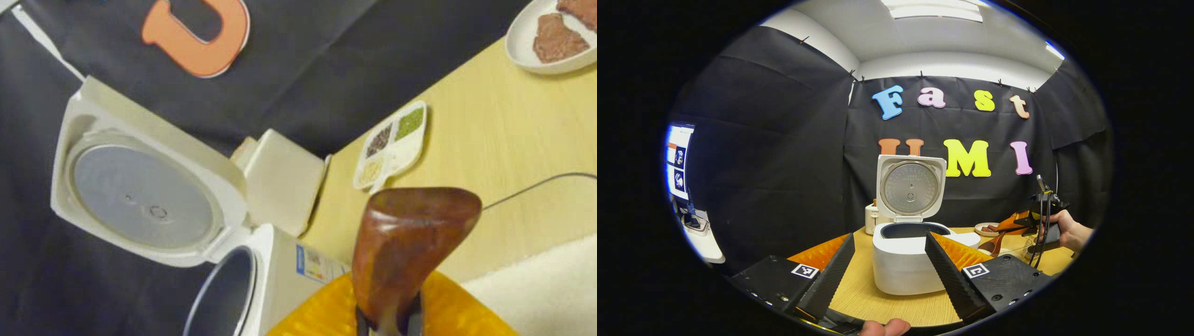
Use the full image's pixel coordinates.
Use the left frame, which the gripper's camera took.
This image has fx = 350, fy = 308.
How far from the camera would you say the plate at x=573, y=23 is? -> About 12 inches.
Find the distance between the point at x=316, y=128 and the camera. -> Estimated at 33 inches.
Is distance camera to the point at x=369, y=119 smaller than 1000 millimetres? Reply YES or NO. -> YES
